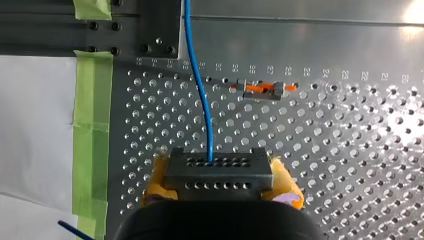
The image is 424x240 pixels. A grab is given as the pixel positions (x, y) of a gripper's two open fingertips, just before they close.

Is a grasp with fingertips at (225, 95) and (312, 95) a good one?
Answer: No

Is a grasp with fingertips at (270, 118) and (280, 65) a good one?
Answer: Yes

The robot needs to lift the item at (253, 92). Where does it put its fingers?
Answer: [[238, 121], [299, 61]]

